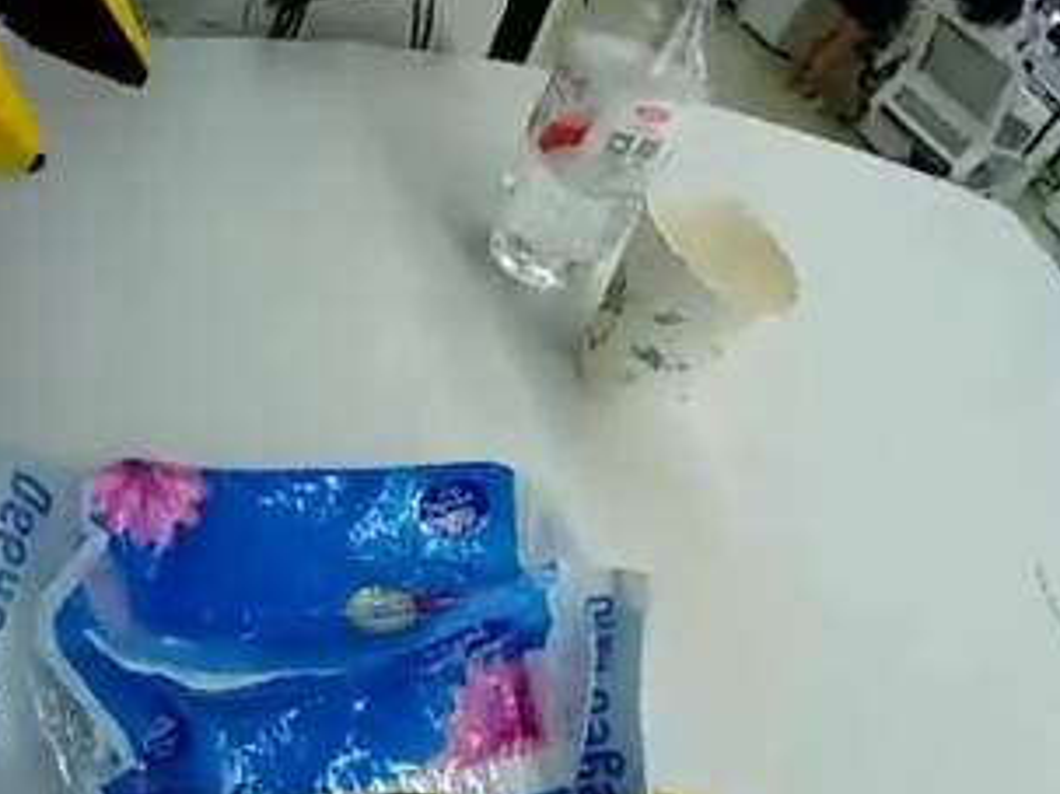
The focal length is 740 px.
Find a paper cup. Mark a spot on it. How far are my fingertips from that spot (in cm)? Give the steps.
Where the fingertips would meet: at (581, 771), depth ≈ 12.8 cm
Paper cup: at (645, 313), depth ≈ 26.9 cm
Ahead = object depth - fingertip depth = 26.9 - 12.8 = 14.1 cm
Right of the fingertips ≈ 3.5 cm
Down from the fingertips ≈ -11.4 cm
Straight-line distance = sqrt(ahead^2 + right^2 + down^2) = sqrt(14.1^2 + 3.5^2 + (-11.4)^2) = 18.5 cm
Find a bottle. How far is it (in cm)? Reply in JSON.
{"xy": [613, 103], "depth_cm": 25.3}
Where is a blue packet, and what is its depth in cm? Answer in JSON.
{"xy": [232, 575], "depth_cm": 19.0}
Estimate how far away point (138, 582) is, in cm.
17.5
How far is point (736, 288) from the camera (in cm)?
27.6
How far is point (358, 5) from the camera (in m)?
0.690
